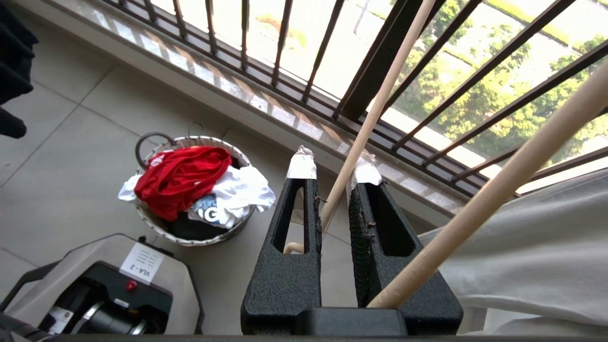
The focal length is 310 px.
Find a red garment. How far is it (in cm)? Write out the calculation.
Location: (178, 179)
Endpoints: (150, 207), (209, 146)
Apparent size = √((209 − 150)² + (207 − 146)²) = 85 px
True size ≈ 25.1 cm
Depth = focal length × true size ÷ apparent size = 310 × 25.1 ÷ 85 = 91.5 cm
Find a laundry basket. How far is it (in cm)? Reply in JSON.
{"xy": [195, 140], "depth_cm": 104.0}
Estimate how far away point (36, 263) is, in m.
1.132
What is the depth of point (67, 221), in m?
1.194
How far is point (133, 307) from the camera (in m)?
0.929
